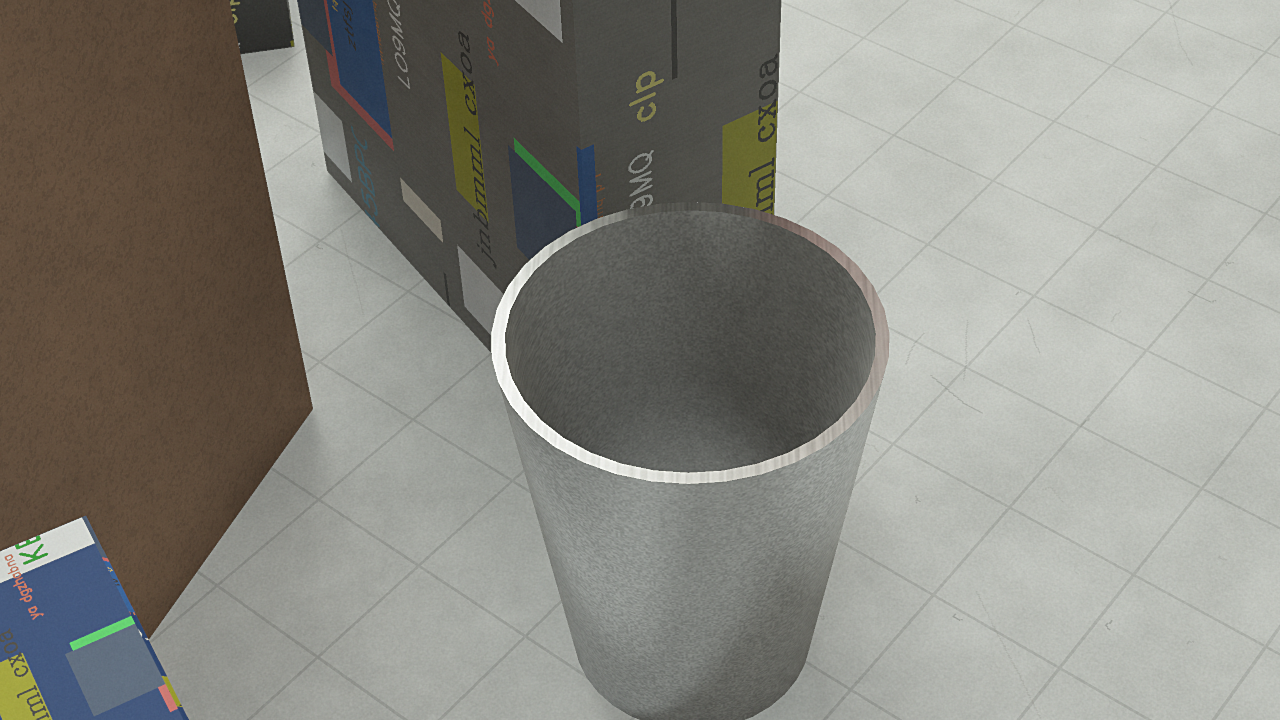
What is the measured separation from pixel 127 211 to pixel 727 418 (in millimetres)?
155

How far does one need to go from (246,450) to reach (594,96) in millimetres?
151

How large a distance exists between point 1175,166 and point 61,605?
1.406ft

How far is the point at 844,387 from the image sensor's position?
0.464 metres

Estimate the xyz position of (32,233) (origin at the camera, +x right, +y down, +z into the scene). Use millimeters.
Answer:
(-129, -27, 423)

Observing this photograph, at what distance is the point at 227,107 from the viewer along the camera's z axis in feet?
1.591

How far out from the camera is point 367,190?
62.0 centimetres

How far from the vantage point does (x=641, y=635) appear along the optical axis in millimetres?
462

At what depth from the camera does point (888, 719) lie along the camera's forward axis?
1.626 ft

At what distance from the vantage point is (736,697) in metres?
0.485

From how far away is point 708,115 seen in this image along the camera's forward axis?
49.0cm

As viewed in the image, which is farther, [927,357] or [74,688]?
[927,357]

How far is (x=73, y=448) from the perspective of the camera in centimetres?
46.0

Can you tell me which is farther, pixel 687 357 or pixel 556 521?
pixel 687 357

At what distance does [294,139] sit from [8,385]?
24.4cm

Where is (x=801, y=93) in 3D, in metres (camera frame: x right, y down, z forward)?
(0.054, -0.089, 0.671)

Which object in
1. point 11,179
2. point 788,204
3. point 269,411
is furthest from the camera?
point 788,204

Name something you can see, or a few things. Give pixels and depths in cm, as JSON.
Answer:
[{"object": "cup", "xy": [691, 390], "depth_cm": 50.1}]
